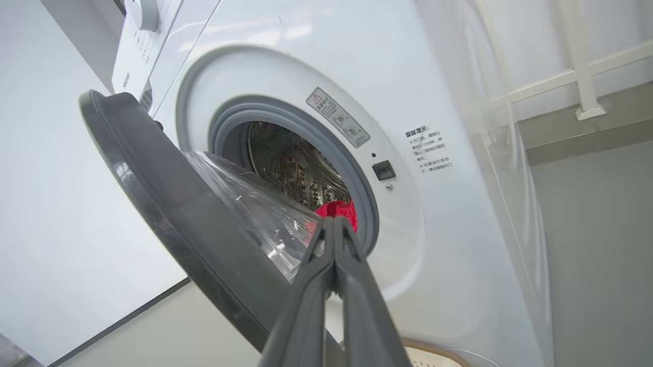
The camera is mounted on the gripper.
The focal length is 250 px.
- Checking: how far is pixel column 370, row 209 from my camera right now, in millimeters?
- About 320 millimetres from the camera.
- What's the depth of pixel column 397, row 134 in this frame, in millimeters?
- Roughly 228 millimetres.
- Under 500 millimetres from the camera, pixel column 368, row 134? (yes/no)
- Yes
- Give me the range from the camera to pixel column 84, row 338. Report lengths in millimeters.
- Maybe 1599 millimetres.
- Distance of pixel column 189, row 63 from camera < 400 millimetres? (yes/no)
- Yes
